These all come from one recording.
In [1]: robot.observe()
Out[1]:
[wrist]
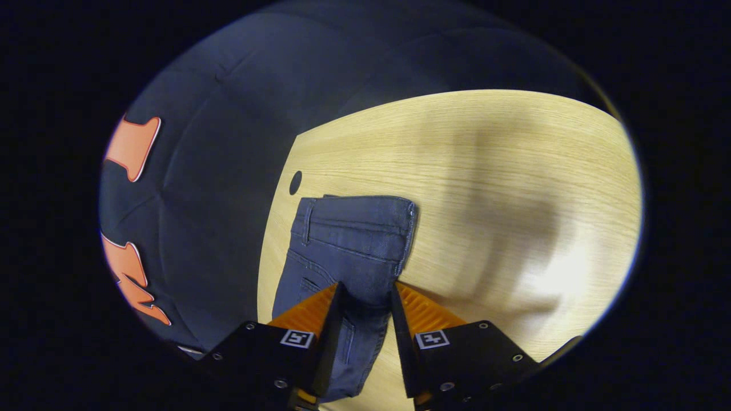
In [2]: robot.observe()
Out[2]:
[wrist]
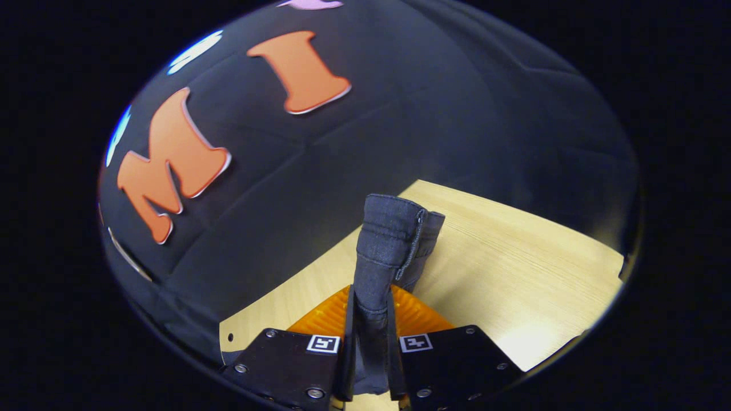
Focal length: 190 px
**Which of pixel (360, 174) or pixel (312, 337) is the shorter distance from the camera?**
pixel (312, 337)

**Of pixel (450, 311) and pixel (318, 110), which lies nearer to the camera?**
pixel (450, 311)

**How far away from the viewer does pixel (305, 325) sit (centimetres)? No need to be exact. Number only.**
8

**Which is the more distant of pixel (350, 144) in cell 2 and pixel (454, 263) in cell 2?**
pixel (350, 144) in cell 2

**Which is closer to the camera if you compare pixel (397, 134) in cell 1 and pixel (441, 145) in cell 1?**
pixel (441, 145) in cell 1

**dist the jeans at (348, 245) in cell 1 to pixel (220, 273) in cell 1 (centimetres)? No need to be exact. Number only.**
45

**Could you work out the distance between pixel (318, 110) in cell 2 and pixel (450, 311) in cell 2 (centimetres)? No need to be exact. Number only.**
42

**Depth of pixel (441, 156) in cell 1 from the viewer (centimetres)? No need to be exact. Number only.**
13

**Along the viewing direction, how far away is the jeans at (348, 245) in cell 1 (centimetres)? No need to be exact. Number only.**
17

